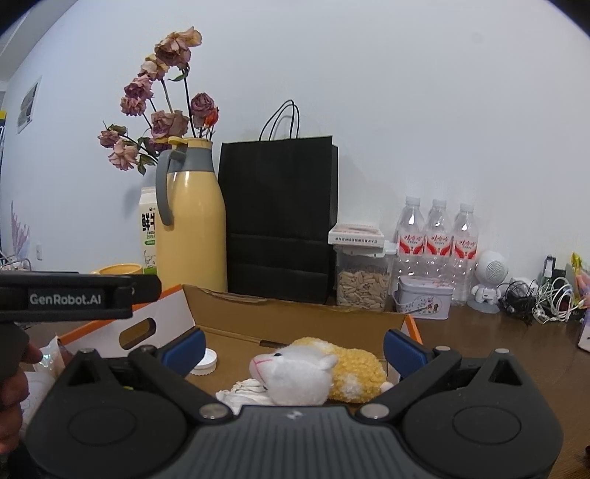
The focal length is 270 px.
- Point (325, 36) is how far from the camera?
A) 51.4 centimetres B) 13.2 centimetres C) 26.0 centimetres
- A)
- What's the distance between point (243, 224) and point (387, 107)?
A) 42.6 centimetres B) 29.3 centimetres C) 13.9 centimetres D) 20.2 centimetres
- A)
- quick q: point (309, 92) under 24 centimetres from the cam?
A) Yes B) No
- B)
- Is point (381, 197) more than 100 centimetres from where the picture was taken?
A) Yes B) No
- B)
- Camera distance of point (387, 107)?
A) 52.9 centimetres B) 156.8 centimetres C) 91.0 centimetres D) 30.7 centimetres
- A)
- What is the depth value of point (243, 224)?
A) 81.8 centimetres B) 117.5 centimetres C) 56.9 centimetres D) 168.8 centimetres
- C)
- how far away is point (446, 114) from the camera in this shot
A) 175.7 centimetres B) 49.4 centimetres C) 93.1 centimetres
- B)
